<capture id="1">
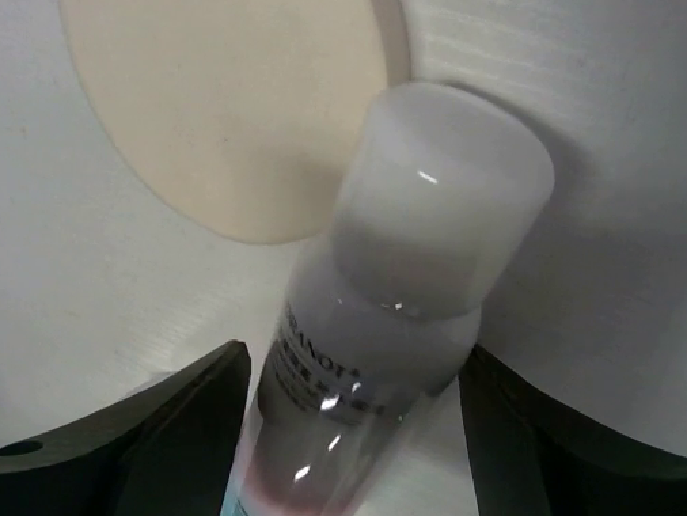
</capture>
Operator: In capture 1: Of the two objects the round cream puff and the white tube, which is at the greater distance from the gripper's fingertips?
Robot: the round cream puff
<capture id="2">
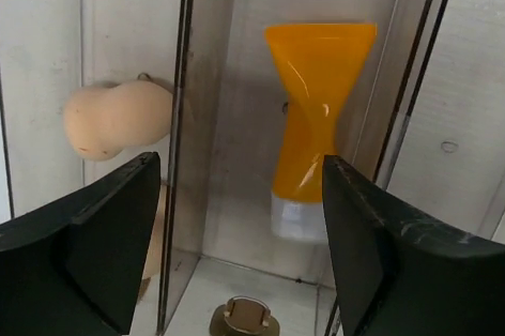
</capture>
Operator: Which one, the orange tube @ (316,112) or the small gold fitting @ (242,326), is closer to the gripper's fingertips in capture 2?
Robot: the orange tube
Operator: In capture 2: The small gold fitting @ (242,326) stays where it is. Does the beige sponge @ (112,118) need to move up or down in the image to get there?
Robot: down
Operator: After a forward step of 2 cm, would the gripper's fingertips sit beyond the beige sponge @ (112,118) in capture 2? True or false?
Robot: false
